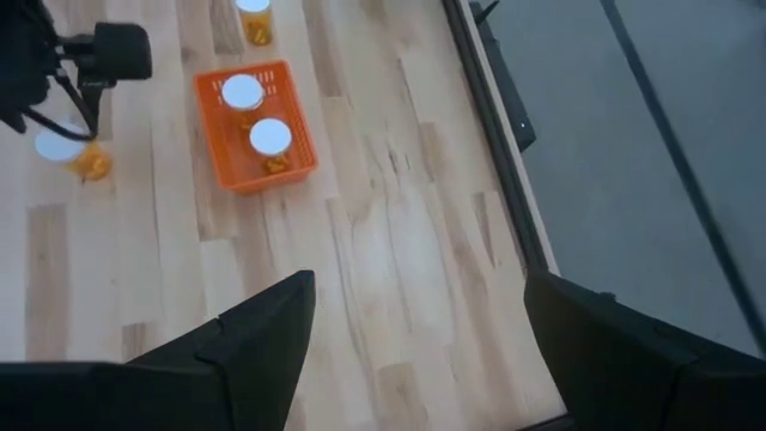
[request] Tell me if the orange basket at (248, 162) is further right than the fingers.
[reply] No
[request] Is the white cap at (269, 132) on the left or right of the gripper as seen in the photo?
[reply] Left
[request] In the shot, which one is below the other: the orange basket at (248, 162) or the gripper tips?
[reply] The gripper tips
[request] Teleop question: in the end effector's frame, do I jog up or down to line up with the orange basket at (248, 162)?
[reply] Down
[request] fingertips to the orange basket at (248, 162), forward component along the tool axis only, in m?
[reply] Roughly 0.391 m
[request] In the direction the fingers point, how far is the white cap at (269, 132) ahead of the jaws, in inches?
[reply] Roughly 13.7 in
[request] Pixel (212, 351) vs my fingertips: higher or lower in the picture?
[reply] Lower
